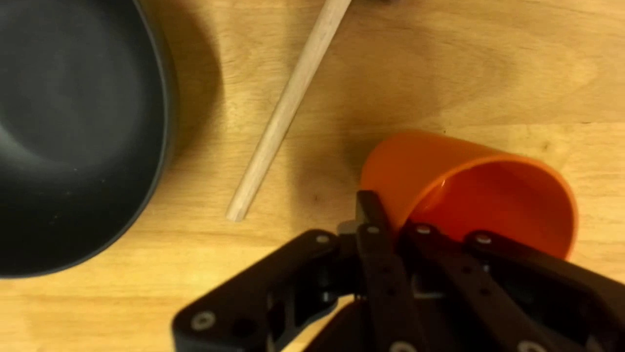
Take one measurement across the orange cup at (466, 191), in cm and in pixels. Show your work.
Real size ≈ 9.5 cm
Opposite edges: (361, 177), (576, 206)
Size in the image = sqrt((576 - 361)^2 + (206 - 177)^2) = 217 px
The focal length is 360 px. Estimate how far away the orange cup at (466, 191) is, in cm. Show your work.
Distance = focal length * real size / size in the image = 360 * 9.5 / 217 = 15.8 cm
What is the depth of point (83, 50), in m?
0.200
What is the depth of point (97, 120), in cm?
21.0
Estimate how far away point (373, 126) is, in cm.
21.5
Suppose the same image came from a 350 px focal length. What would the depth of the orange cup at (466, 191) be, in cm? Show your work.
Distance = focal length * real size / size in the image = 350 * 9.5 / 217 = 15.3 cm
